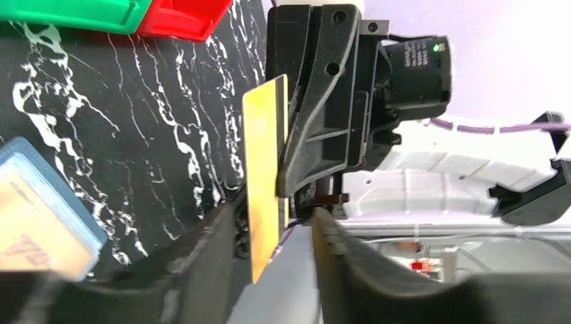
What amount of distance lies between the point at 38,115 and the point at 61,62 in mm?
48

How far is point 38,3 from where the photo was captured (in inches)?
8.16

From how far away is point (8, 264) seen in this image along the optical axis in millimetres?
199

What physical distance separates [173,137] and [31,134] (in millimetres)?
158

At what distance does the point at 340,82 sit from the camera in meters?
0.219

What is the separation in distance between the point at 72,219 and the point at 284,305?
49.3cm

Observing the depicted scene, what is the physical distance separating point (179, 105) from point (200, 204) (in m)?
0.120

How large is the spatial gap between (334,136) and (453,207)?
1.039ft

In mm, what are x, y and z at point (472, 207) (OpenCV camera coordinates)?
(242, 58, 453)

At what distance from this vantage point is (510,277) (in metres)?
0.033

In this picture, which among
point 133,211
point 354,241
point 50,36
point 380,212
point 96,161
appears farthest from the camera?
point 380,212

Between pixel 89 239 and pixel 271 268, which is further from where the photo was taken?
pixel 271 268

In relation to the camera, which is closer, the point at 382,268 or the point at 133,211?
the point at 382,268

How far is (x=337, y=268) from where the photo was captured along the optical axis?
8.3 cm

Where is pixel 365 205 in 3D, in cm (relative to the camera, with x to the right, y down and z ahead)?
(11.4, 6.2, 49.6)

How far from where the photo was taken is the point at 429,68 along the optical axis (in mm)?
277

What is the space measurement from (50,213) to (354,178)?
0.378 m

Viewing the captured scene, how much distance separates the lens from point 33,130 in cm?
23.5

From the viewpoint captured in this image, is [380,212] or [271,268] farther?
[271,268]

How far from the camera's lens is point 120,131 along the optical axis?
0.310 meters

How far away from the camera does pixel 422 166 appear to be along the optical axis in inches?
15.75

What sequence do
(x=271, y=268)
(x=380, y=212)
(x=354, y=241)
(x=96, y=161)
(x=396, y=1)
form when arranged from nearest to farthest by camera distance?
1. (x=354, y=241)
2. (x=96, y=161)
3. (x=380, y=212)
4. (x=271, y=268)
5. (x=396, y=1)

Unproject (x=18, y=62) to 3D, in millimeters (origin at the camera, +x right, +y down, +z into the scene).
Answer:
(-181, -68, 229)
